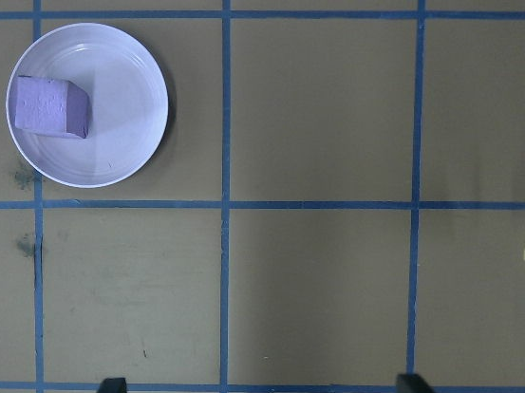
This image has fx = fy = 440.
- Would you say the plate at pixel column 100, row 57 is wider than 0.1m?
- yes
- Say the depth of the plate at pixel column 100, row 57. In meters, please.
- 0.551m
